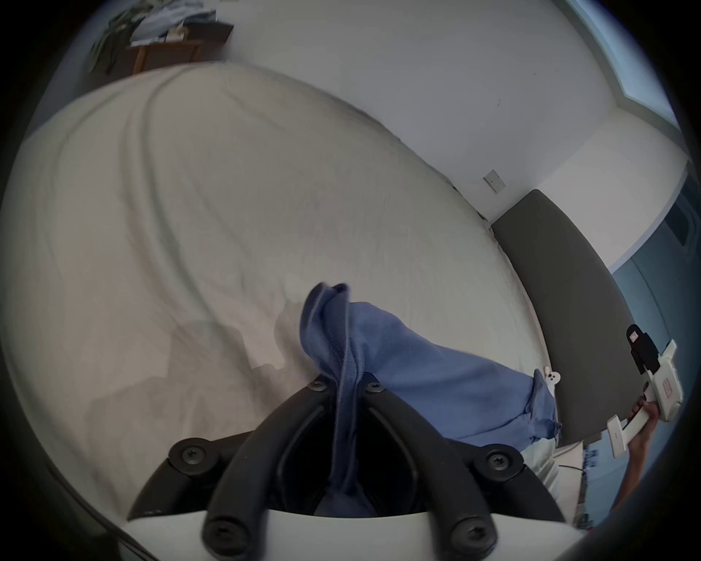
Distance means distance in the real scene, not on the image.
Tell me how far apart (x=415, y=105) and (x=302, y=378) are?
4.360 ft

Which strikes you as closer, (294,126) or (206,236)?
(206,236)

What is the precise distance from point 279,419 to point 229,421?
2.44 inches

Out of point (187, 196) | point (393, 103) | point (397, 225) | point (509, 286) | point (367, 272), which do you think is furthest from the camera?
point (393, 103)

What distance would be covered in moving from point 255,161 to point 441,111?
1.20 metres

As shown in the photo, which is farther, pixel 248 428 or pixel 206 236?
pixel 206 236

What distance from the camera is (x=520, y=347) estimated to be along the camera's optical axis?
44.8 cm

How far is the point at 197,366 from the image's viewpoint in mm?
95

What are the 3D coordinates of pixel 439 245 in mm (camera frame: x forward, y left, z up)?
(397, -182, 74)

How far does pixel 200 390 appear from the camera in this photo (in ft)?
0.29

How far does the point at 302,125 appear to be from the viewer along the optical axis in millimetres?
365

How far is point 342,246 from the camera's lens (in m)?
0.22

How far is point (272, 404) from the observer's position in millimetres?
110

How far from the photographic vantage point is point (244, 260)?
15.1 cm

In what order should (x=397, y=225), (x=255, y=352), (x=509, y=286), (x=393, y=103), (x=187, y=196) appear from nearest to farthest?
(x=255, y=352)
(x=187, y=196)
(x=397, y=225)
(x=509, y=286)
(x=393, y=103)

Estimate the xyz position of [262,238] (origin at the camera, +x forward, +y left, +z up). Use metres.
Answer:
(0.171, 0.078, 0.038)

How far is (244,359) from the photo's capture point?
11.6 centimetres

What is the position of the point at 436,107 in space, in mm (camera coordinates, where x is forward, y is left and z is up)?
(830, -479, 976)

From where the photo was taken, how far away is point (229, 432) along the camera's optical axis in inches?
3.36

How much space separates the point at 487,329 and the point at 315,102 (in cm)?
87.4

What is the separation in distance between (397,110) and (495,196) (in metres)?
0.89

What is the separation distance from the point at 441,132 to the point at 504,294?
0.99 meters

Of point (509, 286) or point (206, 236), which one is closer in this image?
point (206, 236)
